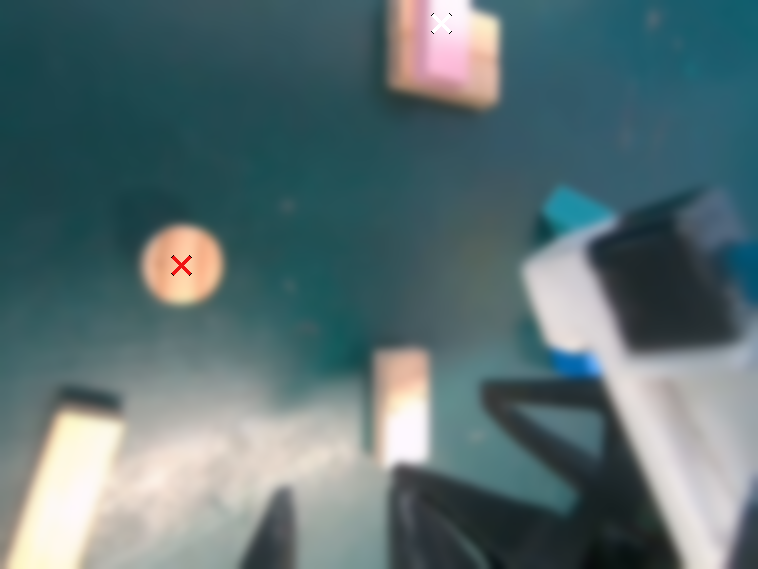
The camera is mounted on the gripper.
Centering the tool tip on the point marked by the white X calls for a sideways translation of 2 inches to the right.
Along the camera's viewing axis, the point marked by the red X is 7 inches out.
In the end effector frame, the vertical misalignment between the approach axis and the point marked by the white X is 3 inches up.
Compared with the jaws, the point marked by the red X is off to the left.
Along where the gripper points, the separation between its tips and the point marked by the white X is 8 inches.
